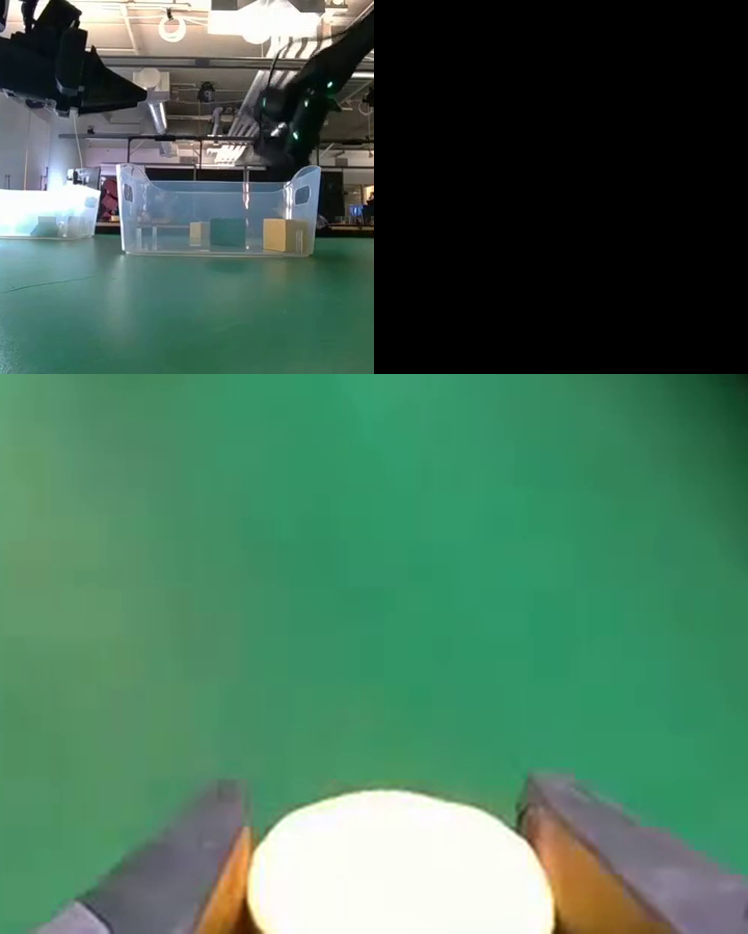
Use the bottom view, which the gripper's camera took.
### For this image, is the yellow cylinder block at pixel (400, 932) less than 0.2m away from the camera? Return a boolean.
true

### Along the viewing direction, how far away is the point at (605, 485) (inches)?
About 7.0in from the camera.

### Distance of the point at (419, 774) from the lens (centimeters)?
17.3cm, roughly.

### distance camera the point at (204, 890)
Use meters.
Looks like 0.076m.

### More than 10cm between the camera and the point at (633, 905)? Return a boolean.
false

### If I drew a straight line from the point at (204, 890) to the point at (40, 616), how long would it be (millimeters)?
roughly 112mm

